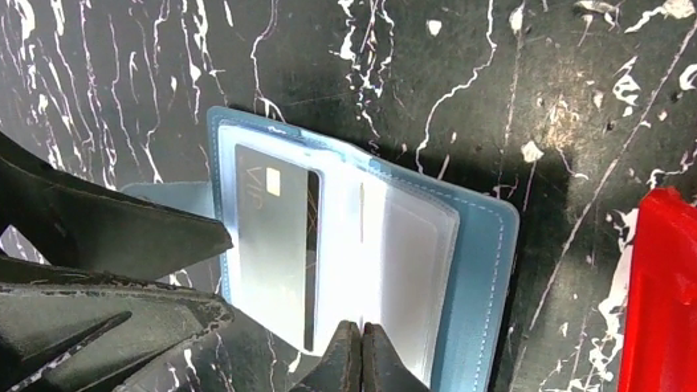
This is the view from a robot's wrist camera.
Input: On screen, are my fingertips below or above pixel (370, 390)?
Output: above
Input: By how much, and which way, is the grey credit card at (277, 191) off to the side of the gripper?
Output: left 3.6 centimetres
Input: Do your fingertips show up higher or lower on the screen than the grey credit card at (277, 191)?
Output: lower
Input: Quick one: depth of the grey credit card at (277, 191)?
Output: 21.7 centimetres
